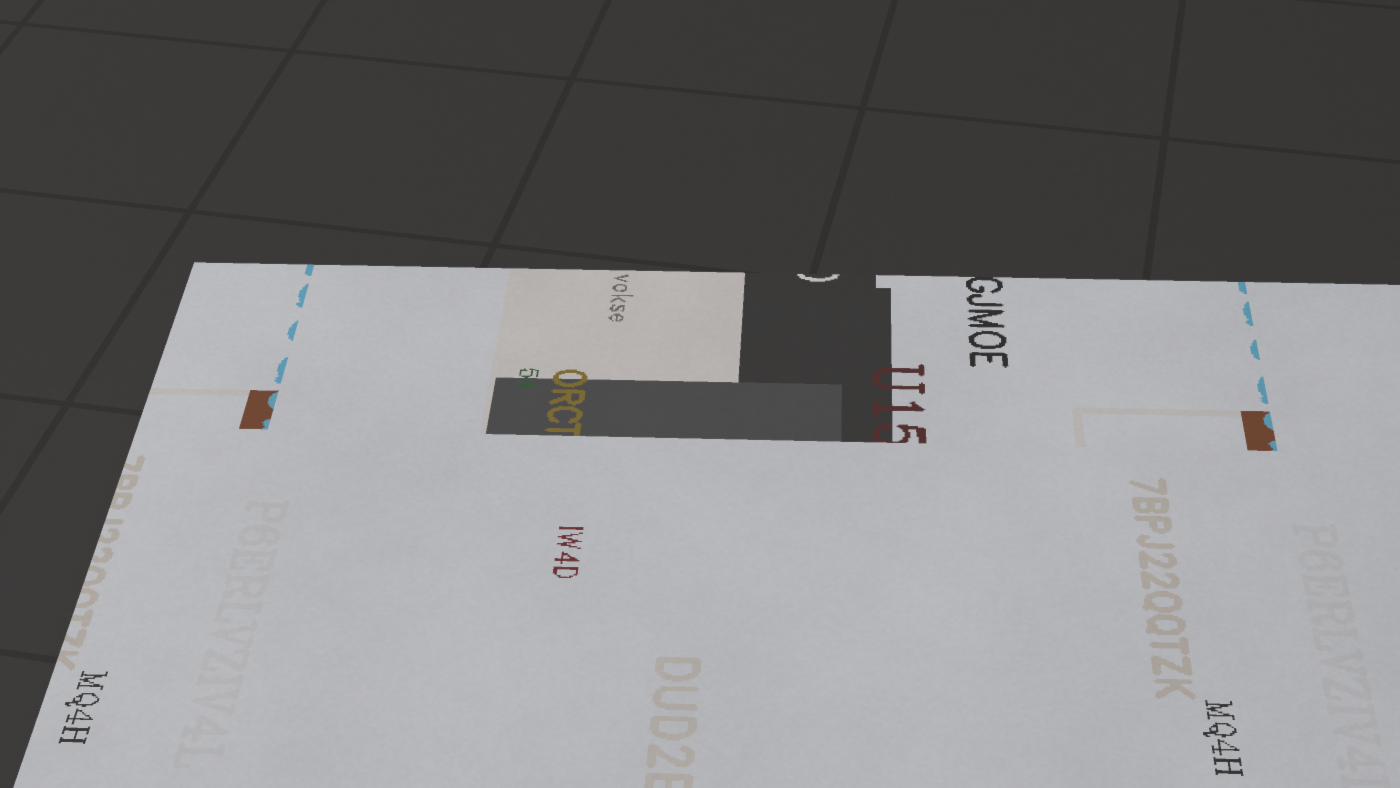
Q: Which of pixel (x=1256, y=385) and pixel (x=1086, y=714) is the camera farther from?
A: Of pixel (x=1256, y=385) and pixel (x=1086, y=714), the camera is farther from pixel (x=1256, y=385).
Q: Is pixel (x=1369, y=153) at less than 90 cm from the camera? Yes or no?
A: Yes
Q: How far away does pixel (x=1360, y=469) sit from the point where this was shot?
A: Seen from the camera, pixel (x=1360, y=469) lies at a depth of 36.0 cm.
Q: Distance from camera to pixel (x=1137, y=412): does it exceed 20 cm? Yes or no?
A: Yes
